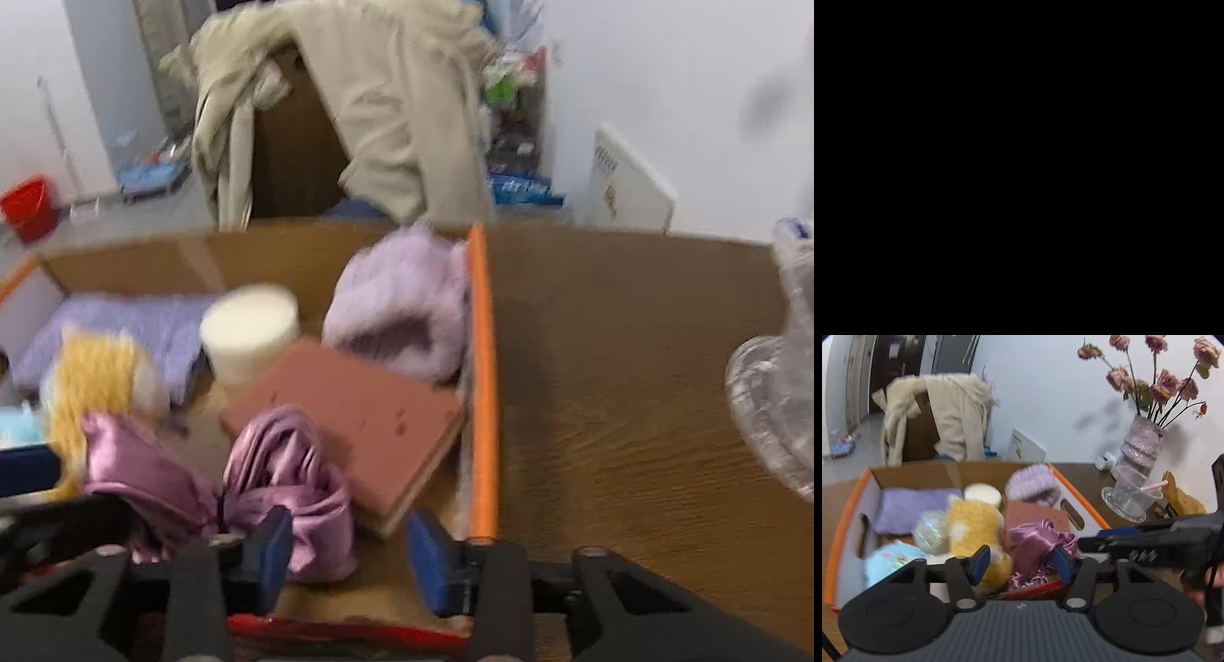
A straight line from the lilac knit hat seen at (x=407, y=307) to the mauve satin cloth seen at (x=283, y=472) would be 10.0 centimetres long.
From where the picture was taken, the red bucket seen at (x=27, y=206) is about 215.4 centimetres away.
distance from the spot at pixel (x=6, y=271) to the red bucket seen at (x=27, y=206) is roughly 38.3 centimetres
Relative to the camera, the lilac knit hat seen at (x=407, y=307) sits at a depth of 24.7 centimetres.
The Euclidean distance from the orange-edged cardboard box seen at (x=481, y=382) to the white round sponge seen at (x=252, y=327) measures 14.7 centimetres.
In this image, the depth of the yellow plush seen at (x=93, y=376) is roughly 19.3 centimetres.
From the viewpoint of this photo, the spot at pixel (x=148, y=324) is 30.7 centimetres away.
